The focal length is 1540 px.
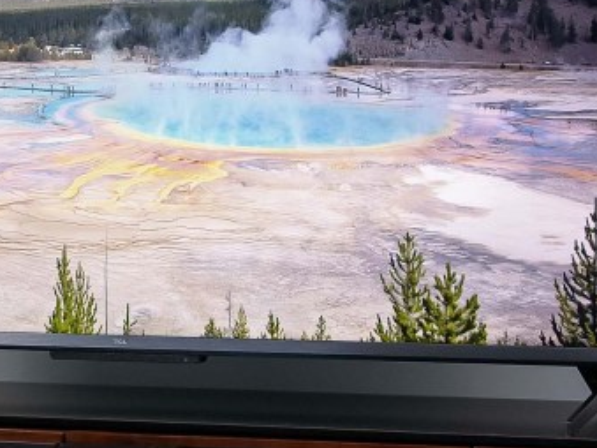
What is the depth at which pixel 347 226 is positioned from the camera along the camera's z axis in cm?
250

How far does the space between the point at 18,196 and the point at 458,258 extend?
0.75 m

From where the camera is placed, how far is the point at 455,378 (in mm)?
2830

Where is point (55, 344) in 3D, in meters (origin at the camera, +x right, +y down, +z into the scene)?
(-0.41, 0.20, 2.59)

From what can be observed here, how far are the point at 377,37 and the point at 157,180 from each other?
436mm

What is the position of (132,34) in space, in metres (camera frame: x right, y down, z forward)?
(-0.28, -0.32, 2.57)

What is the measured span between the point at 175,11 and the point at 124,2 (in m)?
0.09

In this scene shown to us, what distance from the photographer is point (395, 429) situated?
2.32m

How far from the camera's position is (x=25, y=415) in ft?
7.92

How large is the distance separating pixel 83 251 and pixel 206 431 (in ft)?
1.37

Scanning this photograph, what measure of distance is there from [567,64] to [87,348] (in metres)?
0.91

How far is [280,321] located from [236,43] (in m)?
0.46

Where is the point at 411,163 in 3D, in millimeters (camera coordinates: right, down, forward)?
(180, -98, 2481)

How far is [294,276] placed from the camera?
2.52 metres

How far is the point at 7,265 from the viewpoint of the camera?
2609 millimetres

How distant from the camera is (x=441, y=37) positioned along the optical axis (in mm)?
2469

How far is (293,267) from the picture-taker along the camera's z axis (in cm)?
252

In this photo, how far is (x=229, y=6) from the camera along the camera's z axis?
2.53 m
